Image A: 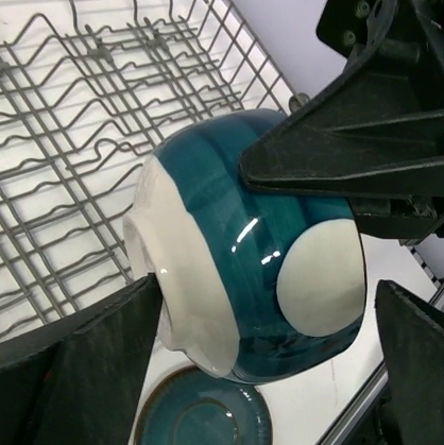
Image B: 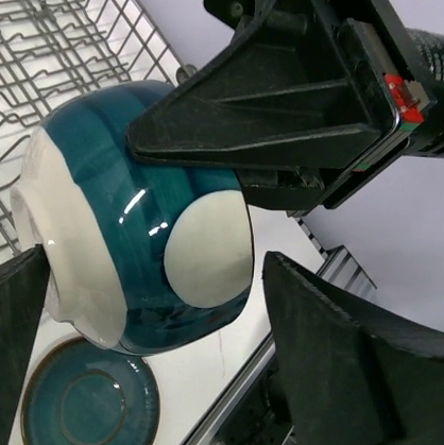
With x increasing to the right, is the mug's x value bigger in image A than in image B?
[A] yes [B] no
A
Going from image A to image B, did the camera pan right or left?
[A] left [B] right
B
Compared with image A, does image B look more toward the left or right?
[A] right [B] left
A
